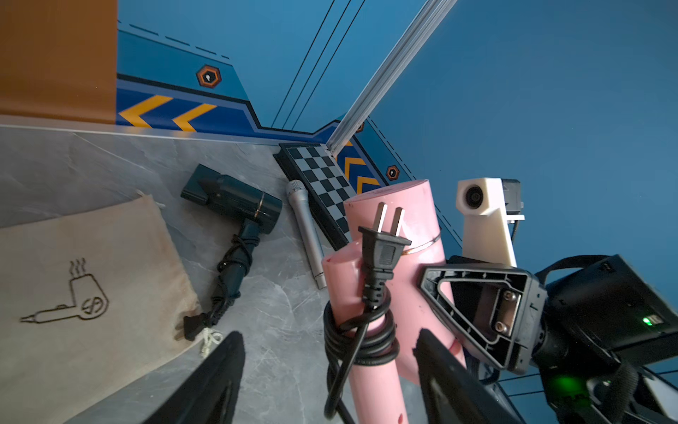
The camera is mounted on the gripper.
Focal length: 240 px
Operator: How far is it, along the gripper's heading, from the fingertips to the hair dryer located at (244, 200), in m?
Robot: 0.305 m from the fingertips.
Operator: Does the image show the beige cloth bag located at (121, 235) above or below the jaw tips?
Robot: The beige cloth bag located at (121, 235) appears above the jaw tips in the image.
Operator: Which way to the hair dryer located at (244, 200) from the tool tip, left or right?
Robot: Left, that's it.
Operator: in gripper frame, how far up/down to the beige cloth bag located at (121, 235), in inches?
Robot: You'd move 3.3 in down.
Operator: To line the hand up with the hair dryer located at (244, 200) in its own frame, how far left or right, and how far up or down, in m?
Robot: You'd move 0.149 m to the left and 0.084 m down.
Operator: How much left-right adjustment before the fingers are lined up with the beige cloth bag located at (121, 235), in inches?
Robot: About 11.0 in to the left, I think.
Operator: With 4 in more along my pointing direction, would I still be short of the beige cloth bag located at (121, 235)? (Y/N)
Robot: Y
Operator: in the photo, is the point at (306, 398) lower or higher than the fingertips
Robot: In the photo, the point at (306, 398) appears lower than the fingertips.
